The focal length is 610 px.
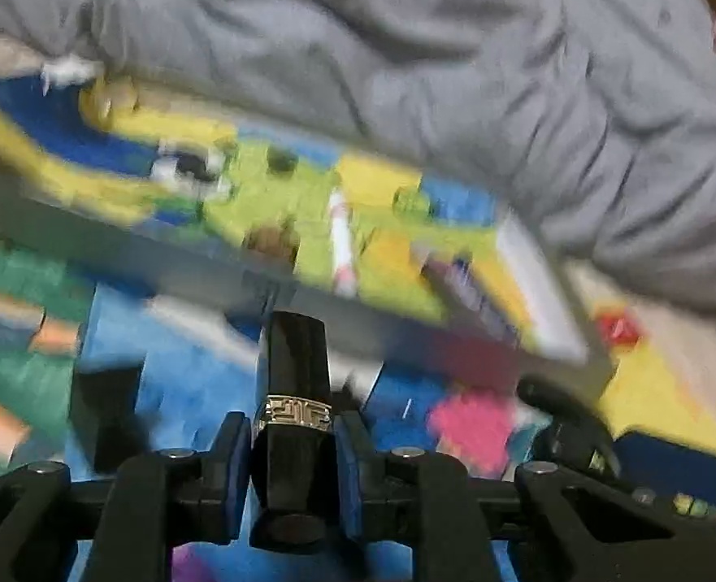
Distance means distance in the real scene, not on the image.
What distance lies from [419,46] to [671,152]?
0.25 meters

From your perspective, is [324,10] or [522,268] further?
[324,10]

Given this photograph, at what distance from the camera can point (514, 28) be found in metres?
0.56

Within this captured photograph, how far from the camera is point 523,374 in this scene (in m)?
0.29

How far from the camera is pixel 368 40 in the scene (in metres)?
0.51

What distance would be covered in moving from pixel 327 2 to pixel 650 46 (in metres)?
0.38

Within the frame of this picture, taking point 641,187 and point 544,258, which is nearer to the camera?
point 544,258

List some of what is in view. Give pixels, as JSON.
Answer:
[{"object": "gold band", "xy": [297, 412]}]

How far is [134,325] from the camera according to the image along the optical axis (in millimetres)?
249

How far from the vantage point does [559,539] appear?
72mm

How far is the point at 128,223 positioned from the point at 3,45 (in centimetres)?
39.2

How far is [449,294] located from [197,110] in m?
0.26

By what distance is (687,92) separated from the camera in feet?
1.74

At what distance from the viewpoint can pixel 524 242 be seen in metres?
0.46

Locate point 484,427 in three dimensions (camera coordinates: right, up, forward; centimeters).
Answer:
(6.0, -6.3, 27.7)

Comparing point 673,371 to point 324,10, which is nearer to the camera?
point 673,371

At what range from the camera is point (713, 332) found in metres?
0.51

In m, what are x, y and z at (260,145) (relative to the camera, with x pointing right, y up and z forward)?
(-0.076, 0.116, 0.470)
